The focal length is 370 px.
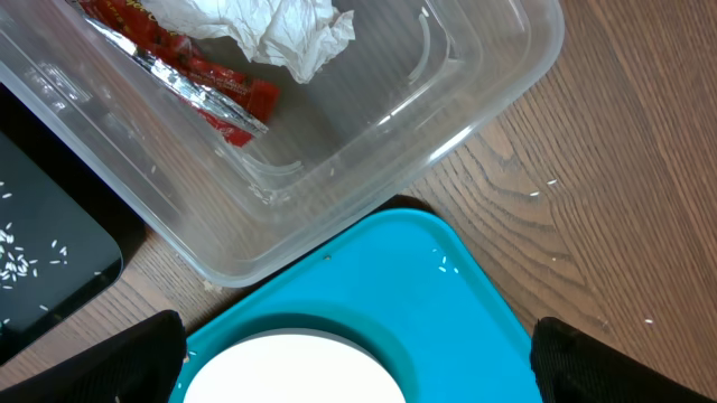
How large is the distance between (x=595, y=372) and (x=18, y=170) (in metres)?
0.34

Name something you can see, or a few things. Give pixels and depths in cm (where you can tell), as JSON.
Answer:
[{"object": "black bin", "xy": [45, 269], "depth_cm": 27.4}, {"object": "red wrapper", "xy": [203, 67], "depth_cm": 20.6}, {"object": "clear bin", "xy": [493, 67]}]

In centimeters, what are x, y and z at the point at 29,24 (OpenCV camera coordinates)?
(-20.4, -11.1, 22.3)

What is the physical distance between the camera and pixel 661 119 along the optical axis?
25.5cm

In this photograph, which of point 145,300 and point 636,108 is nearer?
point 636,108

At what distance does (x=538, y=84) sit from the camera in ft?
0.81

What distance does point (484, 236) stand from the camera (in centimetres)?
27.9

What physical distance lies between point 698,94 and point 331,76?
25.4 cm

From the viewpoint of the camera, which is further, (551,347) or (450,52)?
(450,52)

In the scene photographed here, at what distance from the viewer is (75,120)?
0.490ft

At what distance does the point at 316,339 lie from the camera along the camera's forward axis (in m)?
0.28

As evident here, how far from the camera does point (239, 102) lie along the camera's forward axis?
212 mm

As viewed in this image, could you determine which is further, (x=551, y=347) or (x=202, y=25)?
(x=202, y=25)

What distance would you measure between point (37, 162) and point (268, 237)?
14.4 cm

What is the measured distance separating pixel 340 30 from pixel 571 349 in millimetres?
177

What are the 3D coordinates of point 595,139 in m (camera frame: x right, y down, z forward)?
(0.169, -0.045, 0.258)

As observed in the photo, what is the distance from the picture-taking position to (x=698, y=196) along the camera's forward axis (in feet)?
0.90

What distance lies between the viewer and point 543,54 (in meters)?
0.14
